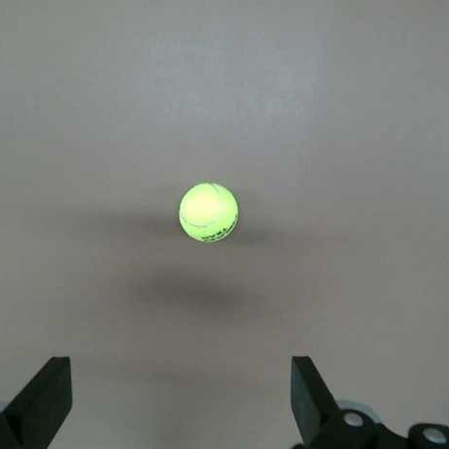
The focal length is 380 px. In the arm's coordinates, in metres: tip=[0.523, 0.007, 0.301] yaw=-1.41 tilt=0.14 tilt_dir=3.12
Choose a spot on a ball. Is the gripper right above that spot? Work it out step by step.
Ball: at (208, 213)
Spot straight below the gripper: (201, 228)
Error right in the image ≈ 0.008 m
Error up in the image ≈ 0.016 m
Image right, in the arm's axes = (cos(yaw), sin(yaw)) = (cos(-1.41), sin(-1.41)) = (0.160, -0.987)
Image up, in the arm's axes = (-sin(yaw), cos(yaw)) = (0.987, 0.160)
Move = error right × image right + error up × image up = 0.008 × (0.160, -0.987) + 0.016 × (0.987, 0.160) = (0.017, -0.005) m
New position = tip + move = (0.523, 0.007) + (0.017, -0.005) = (0.540, 0.002) m
Distance to move = √(0.017² + (-0.005)²) = 0.018 m
Lined up (within 0.02 m)? 0.018 < 0.02, so yes
